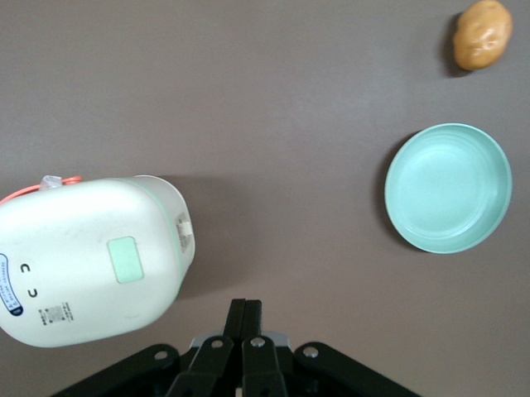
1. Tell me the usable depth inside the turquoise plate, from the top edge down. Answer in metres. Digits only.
0.017
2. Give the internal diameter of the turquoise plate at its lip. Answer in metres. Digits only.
0.186
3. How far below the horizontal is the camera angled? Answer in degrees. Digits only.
82
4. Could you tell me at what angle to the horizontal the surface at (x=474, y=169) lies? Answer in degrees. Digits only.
8
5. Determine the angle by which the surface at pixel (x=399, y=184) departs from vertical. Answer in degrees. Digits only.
71
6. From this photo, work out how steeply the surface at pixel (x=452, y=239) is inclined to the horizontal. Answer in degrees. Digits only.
20
